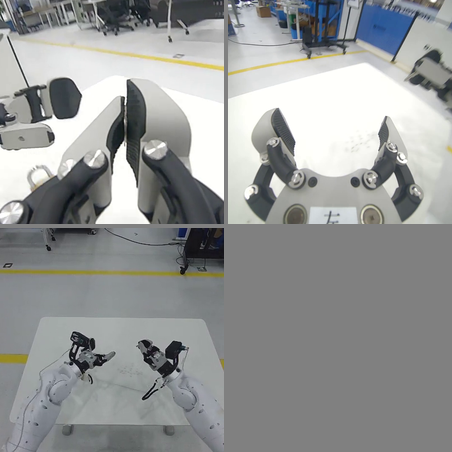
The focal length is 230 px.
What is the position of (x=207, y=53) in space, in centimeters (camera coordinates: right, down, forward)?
(114.3, -71.4, 266.7)

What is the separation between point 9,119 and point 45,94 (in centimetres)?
7.9

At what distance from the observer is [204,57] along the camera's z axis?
2567mm

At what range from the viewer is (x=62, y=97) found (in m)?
0.318

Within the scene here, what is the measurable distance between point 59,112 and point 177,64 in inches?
98.73

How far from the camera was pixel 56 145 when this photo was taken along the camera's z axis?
1.757 feet

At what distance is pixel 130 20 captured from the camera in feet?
16.976

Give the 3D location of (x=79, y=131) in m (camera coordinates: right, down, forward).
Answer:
(-0.074, 0.042, 0.557)

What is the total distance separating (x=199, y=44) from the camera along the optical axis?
299.8 centimetres

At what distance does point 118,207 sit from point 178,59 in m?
2.645

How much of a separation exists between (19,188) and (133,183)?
22.4cm

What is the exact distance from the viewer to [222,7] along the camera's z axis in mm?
2684

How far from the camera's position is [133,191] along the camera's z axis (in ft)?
1.217

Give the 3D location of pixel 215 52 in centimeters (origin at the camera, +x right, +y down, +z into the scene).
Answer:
(122.9, -71.4, 262.3)

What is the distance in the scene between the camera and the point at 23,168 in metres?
0.499

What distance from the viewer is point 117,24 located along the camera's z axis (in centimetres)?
487.9

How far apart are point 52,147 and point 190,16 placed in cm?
321.6
